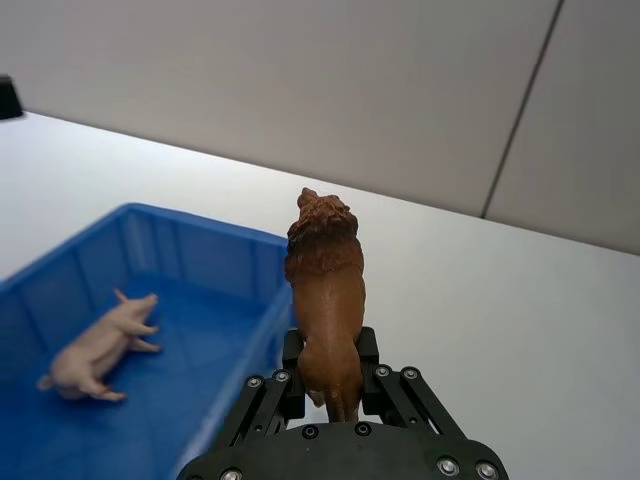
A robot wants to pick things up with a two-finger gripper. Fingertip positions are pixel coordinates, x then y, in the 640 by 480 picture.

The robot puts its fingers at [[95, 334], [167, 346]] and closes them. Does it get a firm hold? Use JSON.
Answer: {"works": true}

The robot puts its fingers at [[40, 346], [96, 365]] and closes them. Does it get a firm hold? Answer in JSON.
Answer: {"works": false, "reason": "finger_hits_object"}

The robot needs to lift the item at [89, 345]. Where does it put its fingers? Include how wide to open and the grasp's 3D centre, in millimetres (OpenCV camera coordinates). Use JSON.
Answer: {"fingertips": [[64, 420], [168, 334]], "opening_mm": 84, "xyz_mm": [-136, 92, 273]}

